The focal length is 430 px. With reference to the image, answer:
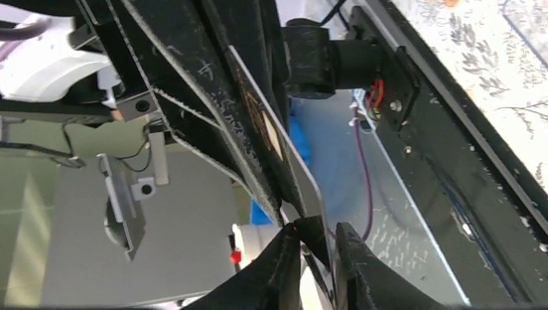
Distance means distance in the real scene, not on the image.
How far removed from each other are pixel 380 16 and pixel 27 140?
0.725m

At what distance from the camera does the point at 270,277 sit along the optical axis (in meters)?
0.090

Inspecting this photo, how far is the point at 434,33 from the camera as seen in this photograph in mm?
441

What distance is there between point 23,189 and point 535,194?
138.11 inches

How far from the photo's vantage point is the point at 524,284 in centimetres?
34.1

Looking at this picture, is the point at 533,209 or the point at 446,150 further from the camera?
the point at 446,150

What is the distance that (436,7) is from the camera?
436mm

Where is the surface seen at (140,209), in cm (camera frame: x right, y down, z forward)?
(-30.1, 12.4, 101.4)

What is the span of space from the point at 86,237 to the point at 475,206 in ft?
7.728

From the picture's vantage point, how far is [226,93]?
139 millimetres

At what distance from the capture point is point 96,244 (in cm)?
238.1

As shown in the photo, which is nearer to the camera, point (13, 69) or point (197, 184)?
point (13, 69)

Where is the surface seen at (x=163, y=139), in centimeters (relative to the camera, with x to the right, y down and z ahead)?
(-23.1, -3.2, 94.4)

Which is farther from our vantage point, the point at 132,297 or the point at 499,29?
the point at 132,297

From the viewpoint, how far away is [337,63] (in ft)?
1.721

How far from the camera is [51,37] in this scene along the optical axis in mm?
352

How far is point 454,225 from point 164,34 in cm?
37.7

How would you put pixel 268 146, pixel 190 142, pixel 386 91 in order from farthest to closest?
pixel 386 91, pixel 190 142, pixel 268 146

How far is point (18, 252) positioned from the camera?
3.506m

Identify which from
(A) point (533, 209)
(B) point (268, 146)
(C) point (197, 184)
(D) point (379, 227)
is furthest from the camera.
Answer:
(C) point (197, 184)

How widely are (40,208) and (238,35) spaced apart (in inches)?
144.19

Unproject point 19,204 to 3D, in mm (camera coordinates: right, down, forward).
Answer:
(-1818, 357, 3273)

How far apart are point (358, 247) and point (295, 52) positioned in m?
0.417
